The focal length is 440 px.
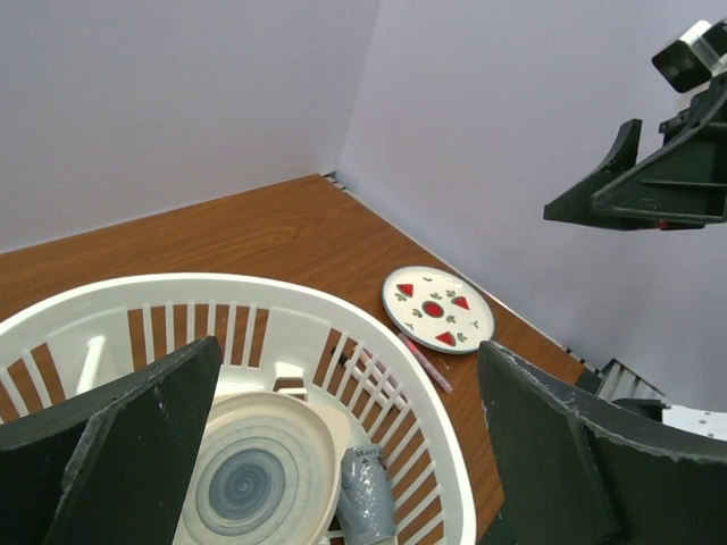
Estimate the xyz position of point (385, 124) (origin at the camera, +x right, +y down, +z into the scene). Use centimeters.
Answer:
(3.2, -33.2, 96.6)

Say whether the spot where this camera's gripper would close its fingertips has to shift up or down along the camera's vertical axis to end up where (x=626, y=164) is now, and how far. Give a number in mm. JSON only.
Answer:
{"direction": "up", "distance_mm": 126}

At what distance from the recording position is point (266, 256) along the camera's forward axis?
0.766m

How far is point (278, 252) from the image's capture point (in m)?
0.780

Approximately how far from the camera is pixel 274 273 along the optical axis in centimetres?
73.8

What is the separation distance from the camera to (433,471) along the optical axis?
0.407m

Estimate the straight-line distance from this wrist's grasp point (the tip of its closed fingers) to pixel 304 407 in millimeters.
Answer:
323

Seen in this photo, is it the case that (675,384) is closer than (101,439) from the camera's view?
No

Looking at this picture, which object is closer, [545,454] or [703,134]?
[545,454]

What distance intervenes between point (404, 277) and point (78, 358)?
0.524 m

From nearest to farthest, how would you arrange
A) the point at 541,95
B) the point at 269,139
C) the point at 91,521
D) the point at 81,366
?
1. the point at 91,521
2. the point at 81,366
3. the point at 541,95
4. the point at 269,139

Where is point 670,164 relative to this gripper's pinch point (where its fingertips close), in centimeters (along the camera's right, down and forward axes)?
(21.0, -10.0, 14.7)

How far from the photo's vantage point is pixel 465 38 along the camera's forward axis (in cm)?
79.0

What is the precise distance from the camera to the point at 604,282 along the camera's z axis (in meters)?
0.778

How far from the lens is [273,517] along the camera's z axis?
386 mm

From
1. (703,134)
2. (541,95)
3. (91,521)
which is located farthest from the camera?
(541,95)

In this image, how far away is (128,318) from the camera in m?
0.478

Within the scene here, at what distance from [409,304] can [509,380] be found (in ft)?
2.127

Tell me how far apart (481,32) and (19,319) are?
2.572 feet

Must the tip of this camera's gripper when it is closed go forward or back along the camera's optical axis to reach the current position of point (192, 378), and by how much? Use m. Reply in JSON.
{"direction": "back", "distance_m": 0.024}

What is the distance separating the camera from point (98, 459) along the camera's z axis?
0.080m

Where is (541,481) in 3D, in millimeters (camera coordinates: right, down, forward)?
(37, 44, 94)

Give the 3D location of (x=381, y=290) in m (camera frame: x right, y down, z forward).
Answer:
(0.018, 0.024, 0.782)

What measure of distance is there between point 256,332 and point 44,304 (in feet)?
0.794

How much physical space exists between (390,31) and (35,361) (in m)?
0.820

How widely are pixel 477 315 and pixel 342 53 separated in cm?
57.8

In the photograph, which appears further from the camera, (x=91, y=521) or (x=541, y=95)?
(x=541, y=95)
